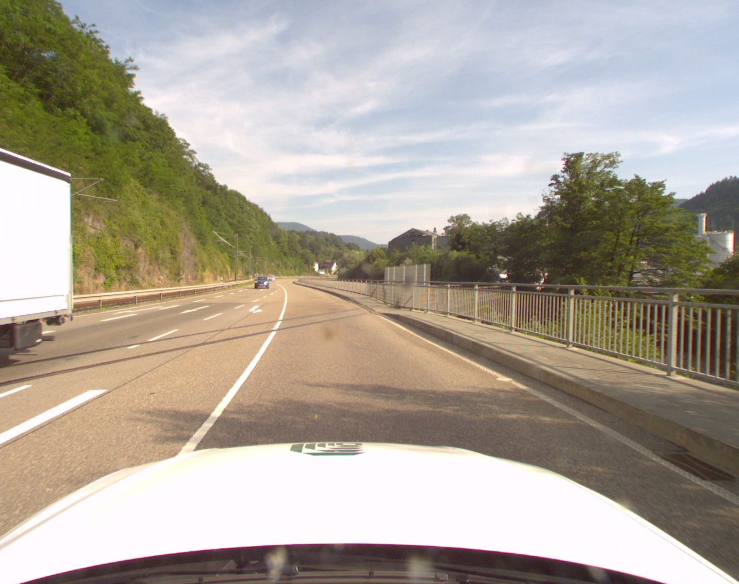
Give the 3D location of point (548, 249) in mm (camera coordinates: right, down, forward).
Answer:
(22571, -5458, 59775)

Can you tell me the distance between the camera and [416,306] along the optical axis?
19733mm

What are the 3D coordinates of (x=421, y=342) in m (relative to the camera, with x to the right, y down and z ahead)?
(1.14, 1.16, 10.53)

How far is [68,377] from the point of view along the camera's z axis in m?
6.64

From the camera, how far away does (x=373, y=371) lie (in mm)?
7338

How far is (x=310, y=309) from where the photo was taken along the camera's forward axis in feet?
68.1

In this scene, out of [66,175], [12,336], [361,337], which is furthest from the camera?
[361,337]

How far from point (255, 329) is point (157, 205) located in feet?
144

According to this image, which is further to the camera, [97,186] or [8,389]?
[97,186]

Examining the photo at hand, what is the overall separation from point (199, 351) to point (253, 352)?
1216 millimetres

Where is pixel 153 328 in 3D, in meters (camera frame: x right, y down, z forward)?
(-6.65, 1.12, 12.91)

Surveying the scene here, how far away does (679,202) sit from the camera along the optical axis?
47.4 meters

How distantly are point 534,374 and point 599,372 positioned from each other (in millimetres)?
840

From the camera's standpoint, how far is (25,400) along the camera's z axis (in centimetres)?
545

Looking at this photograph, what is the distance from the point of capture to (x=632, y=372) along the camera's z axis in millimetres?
6735

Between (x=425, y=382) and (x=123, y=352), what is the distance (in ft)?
21.1

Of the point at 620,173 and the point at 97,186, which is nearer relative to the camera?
the point at 97,186

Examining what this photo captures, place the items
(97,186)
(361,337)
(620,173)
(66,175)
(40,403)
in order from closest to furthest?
(40,403) < (66,175) < (361,337) < (97,186) < (620,173)

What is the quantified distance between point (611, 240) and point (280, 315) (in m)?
46.0

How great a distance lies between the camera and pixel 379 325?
14.1 meters

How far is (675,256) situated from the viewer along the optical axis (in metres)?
49.2

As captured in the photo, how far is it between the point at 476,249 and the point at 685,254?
26.9 m

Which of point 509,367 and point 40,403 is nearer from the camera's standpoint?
point 40,403
